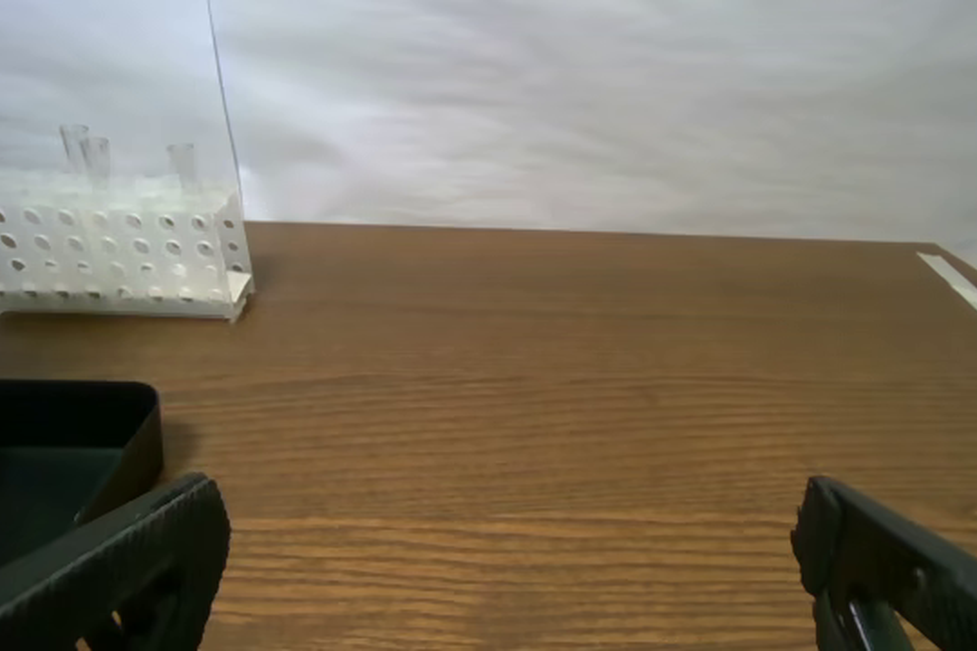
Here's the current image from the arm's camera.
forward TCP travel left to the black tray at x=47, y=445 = 18 centimetres.
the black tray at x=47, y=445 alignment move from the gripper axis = 26 centimetres to the left and 14 centimetres down.
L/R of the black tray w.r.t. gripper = Left.
